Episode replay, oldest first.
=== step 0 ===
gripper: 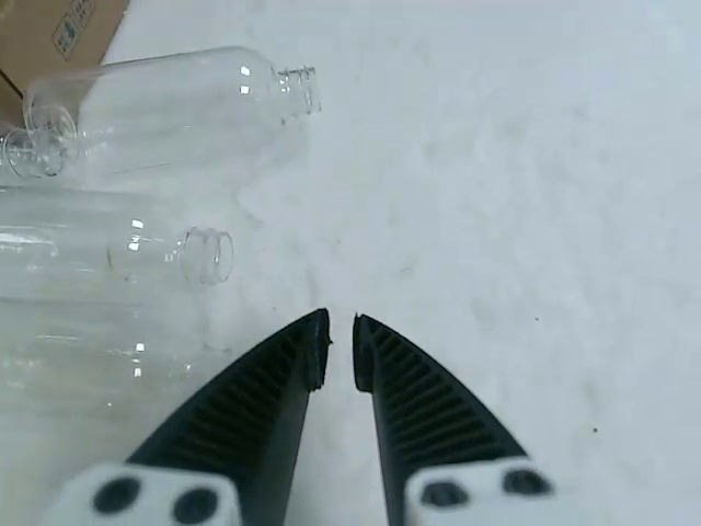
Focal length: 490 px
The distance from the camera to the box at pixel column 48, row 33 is 22.1 cm.
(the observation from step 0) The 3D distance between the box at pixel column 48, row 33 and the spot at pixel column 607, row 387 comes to 27.1 cm.
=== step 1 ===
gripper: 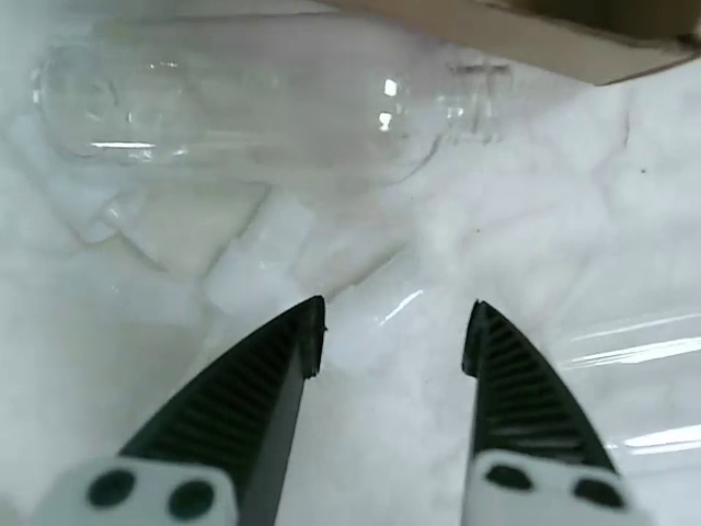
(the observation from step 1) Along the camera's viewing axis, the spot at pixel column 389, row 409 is 16.8 cm out.
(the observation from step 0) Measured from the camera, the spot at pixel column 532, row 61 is 23.5 cm away.
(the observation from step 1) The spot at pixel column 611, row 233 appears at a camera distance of 14.8 cm.
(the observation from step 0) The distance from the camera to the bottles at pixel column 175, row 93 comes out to 23.4 cm.
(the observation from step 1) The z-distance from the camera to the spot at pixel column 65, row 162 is 16.2 cm.
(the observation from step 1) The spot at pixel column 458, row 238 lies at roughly 15.3 cm from the camera.
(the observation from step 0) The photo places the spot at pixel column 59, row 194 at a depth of 21.1 cm.
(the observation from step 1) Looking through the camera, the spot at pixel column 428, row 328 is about 16.0 cm away.
